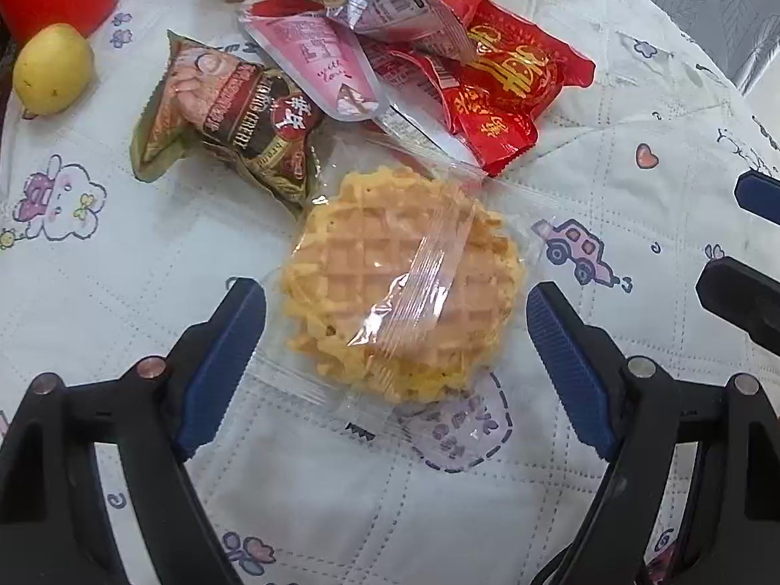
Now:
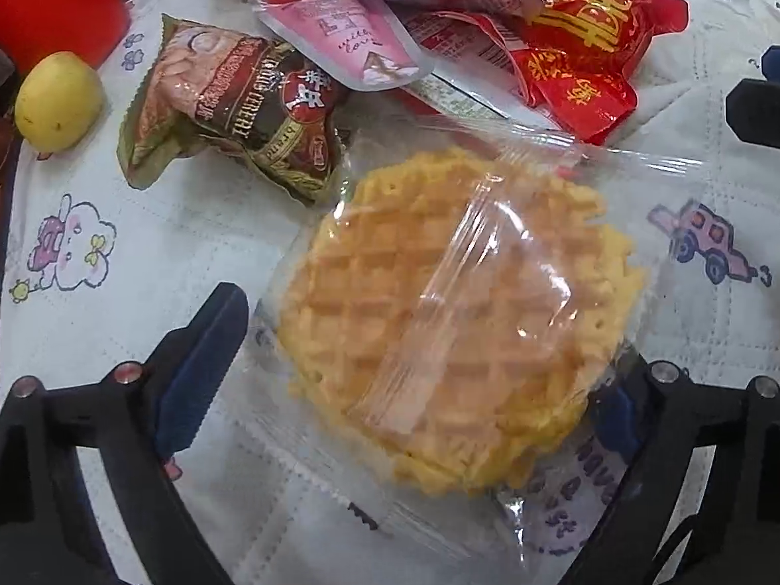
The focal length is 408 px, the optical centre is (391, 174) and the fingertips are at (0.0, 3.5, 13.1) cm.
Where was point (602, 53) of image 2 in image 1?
[516, 97]
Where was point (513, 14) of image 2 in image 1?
[451, 57]
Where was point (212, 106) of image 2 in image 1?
[218, 120]
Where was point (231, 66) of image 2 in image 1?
[232, 88]
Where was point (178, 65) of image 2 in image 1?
[189, 82]
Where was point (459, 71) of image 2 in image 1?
[401, 98]
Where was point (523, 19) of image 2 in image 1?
[458, 62]
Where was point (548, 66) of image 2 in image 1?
[471, 103]
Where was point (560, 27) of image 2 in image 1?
[487, 71]
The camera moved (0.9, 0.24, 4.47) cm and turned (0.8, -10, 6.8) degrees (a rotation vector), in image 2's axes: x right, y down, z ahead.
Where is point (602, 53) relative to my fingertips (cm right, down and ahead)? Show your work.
Match in image 1: (516, 97)
Lens distortion: too large to triangulate
Depth by eye ≈ 13.9 cm
Right of the camera ≈ 8.2 cm
Down from the camera ≈ -4.7 cm
From the fingertips = (right, down, depth) - fingertips = (8.2, -4.7, 13.9) - (0.0, 3.5, 13.1) = (8.2, -8.2, 0.8) cm
Would closing now pinch that exact spot? no
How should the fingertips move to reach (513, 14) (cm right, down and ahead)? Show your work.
Match in image 1: (451, 57)
Lens distortion: too large to triangulate
Depth by eye ≈ 15.1 cm
Right of the camera ≈ 4.9 cm
Down from the camera ≈ -6.5 cm
From the fingertips = (right, down, depth) - fingertips = (4.9, -6.5, 15.1) - (0.0, 3.5, 13.1) = (4.9, -10.0, 2.0) cm
Would closing now pinch that exact spot? no
